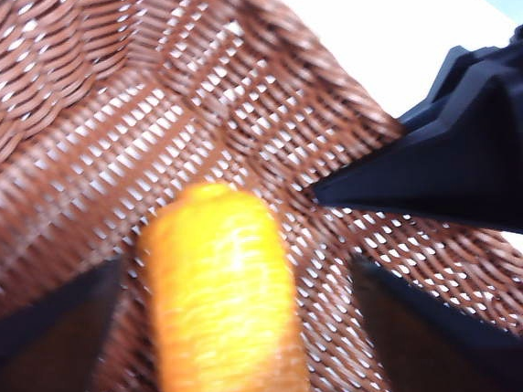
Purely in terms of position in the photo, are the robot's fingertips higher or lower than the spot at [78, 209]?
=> In the photo, the robot's fingertips appear lower than the spot at [78, 209].
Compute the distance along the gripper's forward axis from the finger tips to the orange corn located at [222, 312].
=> Close to 1.9 centimetres.
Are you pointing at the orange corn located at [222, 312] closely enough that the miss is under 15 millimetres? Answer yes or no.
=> no
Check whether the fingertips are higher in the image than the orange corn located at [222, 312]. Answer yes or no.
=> Yes.
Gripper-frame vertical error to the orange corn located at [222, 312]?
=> It's 3.1 centimetres down.
